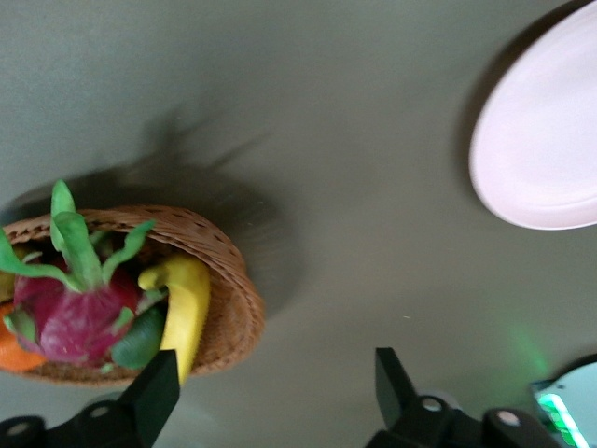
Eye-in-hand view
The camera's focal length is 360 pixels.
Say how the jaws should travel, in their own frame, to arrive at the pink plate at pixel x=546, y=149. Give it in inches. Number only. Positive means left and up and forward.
-8.7, 4.2, 6.0
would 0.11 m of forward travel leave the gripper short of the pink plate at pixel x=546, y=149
Yes.
